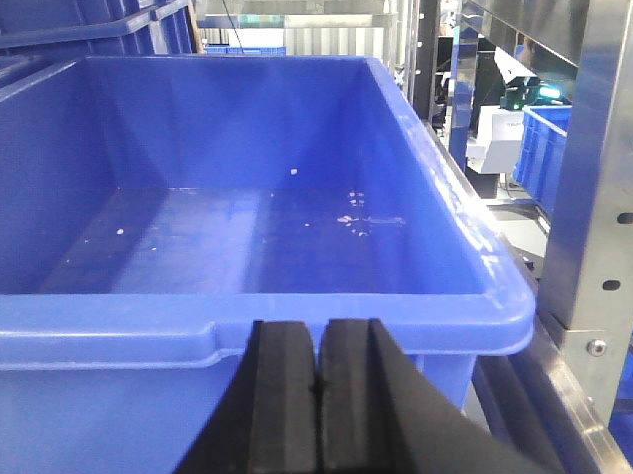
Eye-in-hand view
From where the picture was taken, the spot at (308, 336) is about 104 mm away.
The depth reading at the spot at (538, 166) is 1010 mm.
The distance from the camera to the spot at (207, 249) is 518 mm.
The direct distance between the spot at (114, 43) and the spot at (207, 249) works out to 277 mm.
